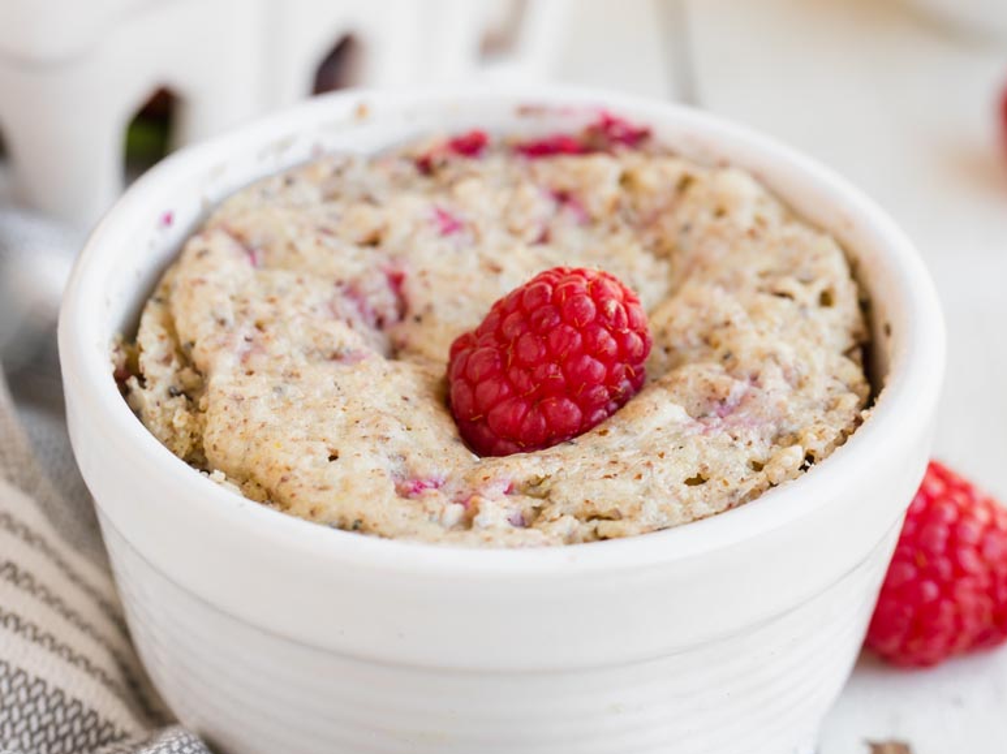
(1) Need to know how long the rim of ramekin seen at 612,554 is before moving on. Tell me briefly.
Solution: Maybe 0.088 m.
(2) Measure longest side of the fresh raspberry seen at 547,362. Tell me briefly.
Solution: 0.023 m or so.
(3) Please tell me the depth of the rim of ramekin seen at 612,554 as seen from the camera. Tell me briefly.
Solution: The camera is 0.215 m from the rim of ramekin seen at 612,554.
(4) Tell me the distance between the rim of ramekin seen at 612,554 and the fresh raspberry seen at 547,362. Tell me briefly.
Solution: Around 0.028 m, point to point.
